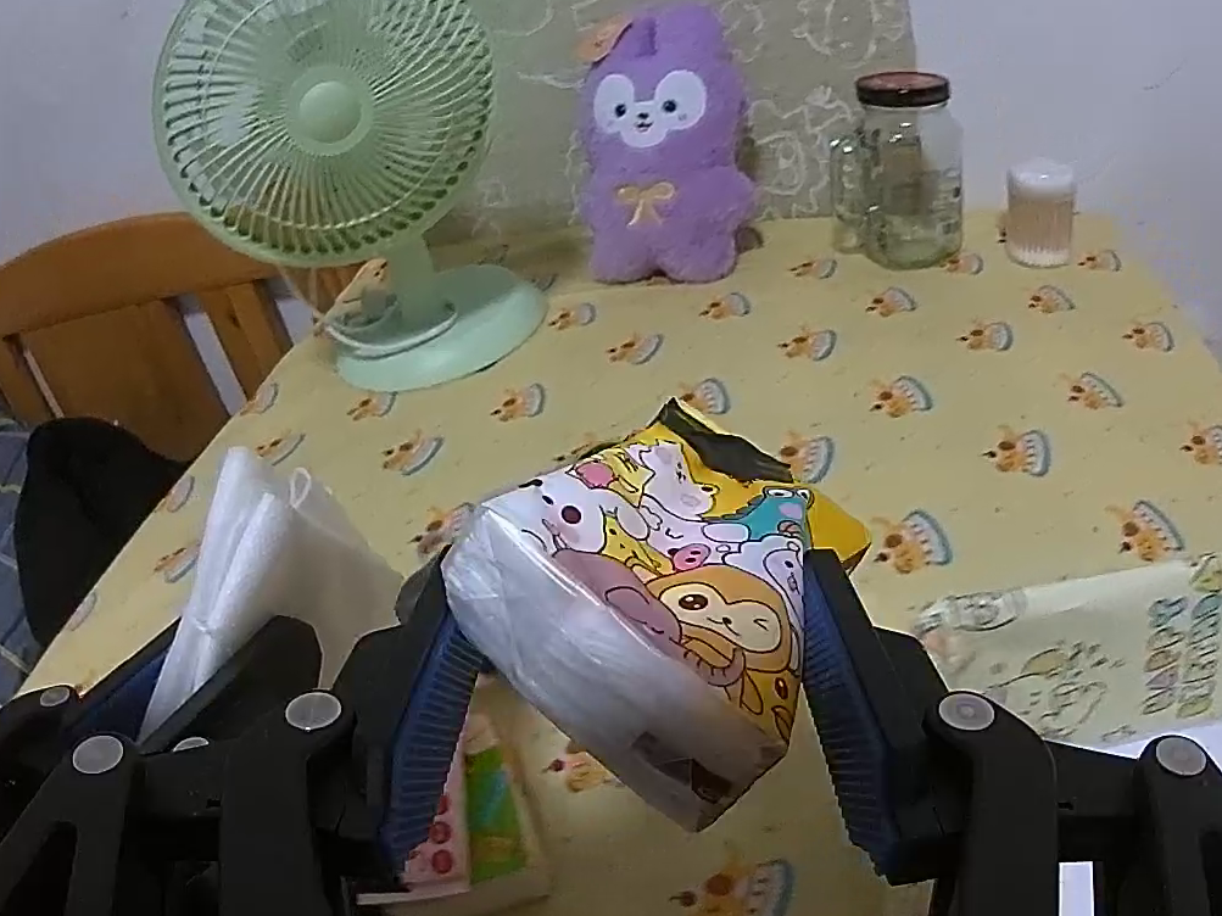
In the real world, how wide is the purple plush toy in m? Answer: Best guess: 0.120 m.
Which of the cartoon-printed tissue pack located at <628, 585> and the purple plush toy is at the front, depth-wise? Answer: Going with the cartoon-printed tissue pack.
how far the cartoon-printed tissue pack located at <628, 585> from the purple plush toy located at <668, 195>
Measure in m. Answer: Around 0.479 m.
